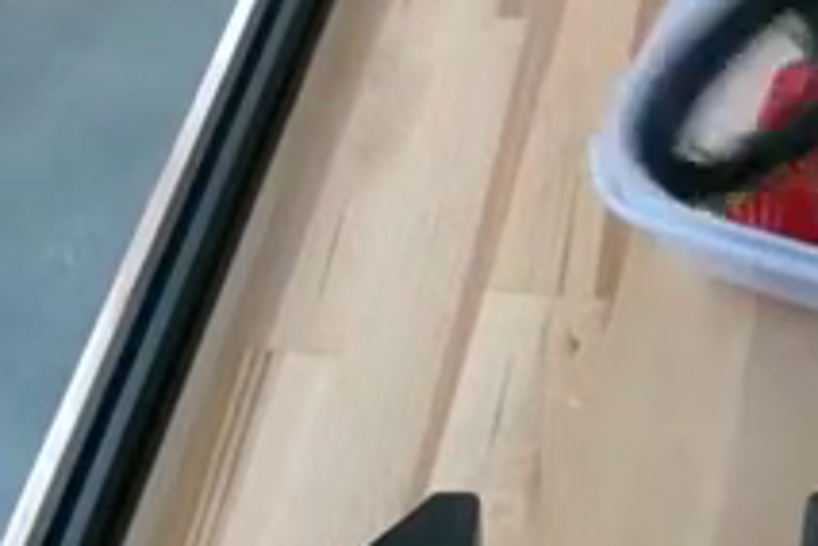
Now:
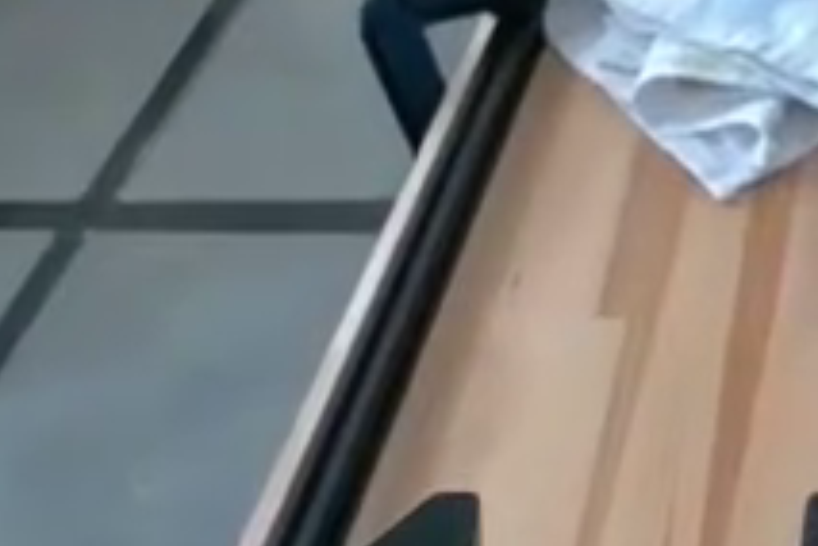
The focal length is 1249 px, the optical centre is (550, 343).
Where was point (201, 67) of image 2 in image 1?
out of view
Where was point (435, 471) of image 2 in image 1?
[327, 182]
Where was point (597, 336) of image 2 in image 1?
[496, 37]
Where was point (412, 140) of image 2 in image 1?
out of view
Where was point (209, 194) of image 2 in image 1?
out of view
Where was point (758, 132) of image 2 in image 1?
out of view
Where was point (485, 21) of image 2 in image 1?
out of view
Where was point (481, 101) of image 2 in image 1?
out of view
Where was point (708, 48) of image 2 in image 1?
out of view
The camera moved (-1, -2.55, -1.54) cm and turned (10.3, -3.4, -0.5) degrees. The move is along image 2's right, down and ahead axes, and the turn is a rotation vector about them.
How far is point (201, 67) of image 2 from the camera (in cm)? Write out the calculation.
Same point in image 1: out of view, so can't triangulate
Estimated depth: about 241.5 cm
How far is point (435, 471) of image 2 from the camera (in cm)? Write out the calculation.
Same point in image 1: (327, 182)
Lens distortion: small
With the camera's turn undone = (327, 182) rotated by (-10.3, 3.4, 0.5) degrees = (405, 406)
Disparity in y = 406 - 471 = -65 px
Pixels from centre = 406 - 343 = 63 px
Depth = (focal length * move down - pixels from centre * move ahead) / disparity = (1249 * (-2.55) - 63 * (-1.54)) / (-65) = (-3184.95 - (-97.02)) / (-65) = -3087.93 / (-65) = 47.5 cm
